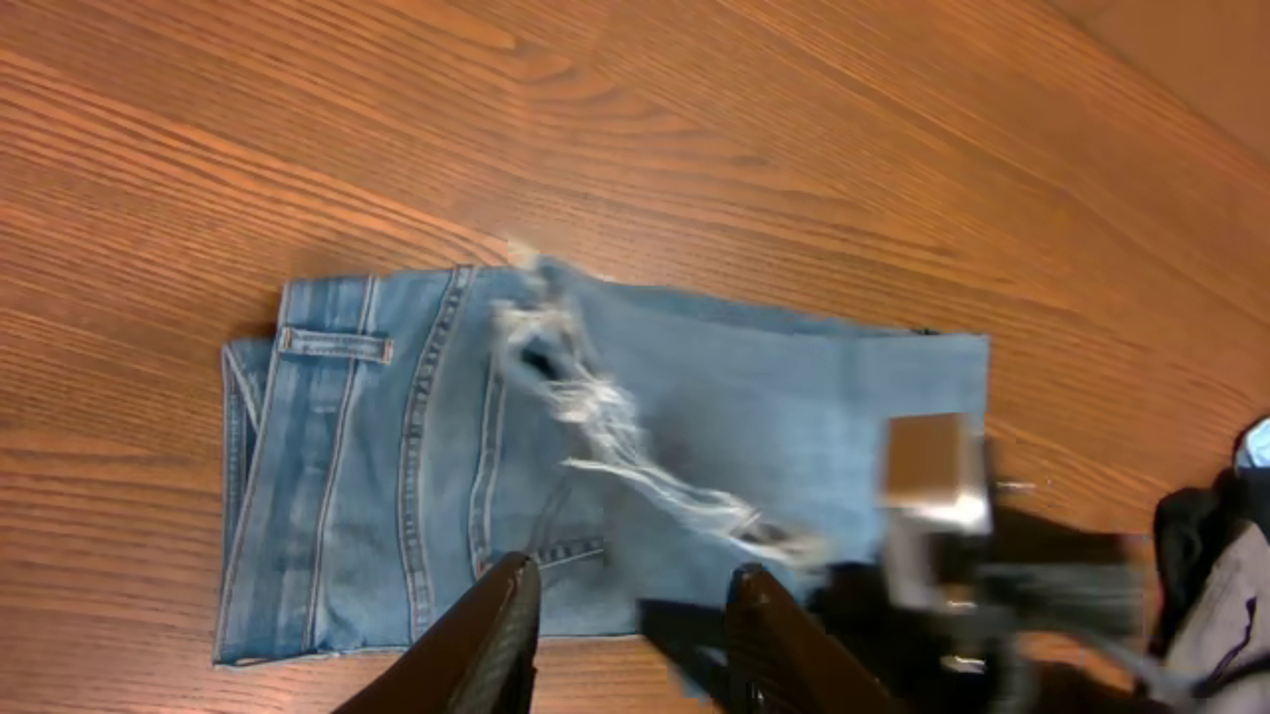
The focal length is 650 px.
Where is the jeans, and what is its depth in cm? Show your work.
Position in the image: (628, 429)
Endpoints: (583, 275), (611, 633)
Size in pixels = sqrt((611 - 583)**2 + (633 - 275)**2) = 359 px
True size ~ 21.5 cm
Depth = focal length * true size / size in pixels = 650 * 21.5 / 359 = 38.9 cm
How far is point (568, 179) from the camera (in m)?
0.40
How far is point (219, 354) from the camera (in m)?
0.33
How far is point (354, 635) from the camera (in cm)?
33.1
